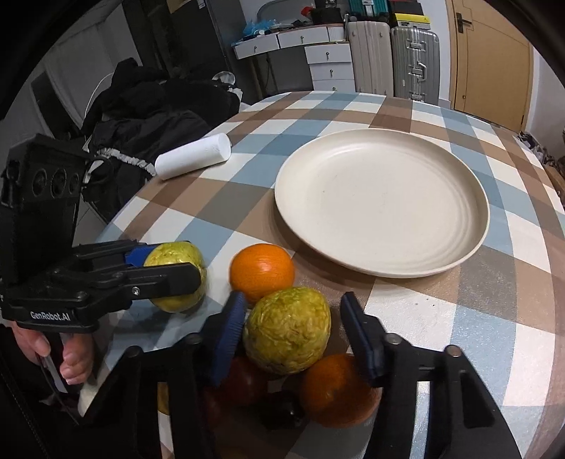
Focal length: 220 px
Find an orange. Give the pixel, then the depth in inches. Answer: (262, 272), 5.2 inches
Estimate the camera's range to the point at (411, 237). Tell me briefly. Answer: 6.3 inches, roughly.
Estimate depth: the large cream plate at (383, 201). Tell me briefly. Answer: It's 7.5 inches away.
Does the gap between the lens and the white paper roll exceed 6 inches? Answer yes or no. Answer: yes
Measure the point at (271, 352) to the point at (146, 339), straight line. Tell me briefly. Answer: That's roughly 5.6 inches.
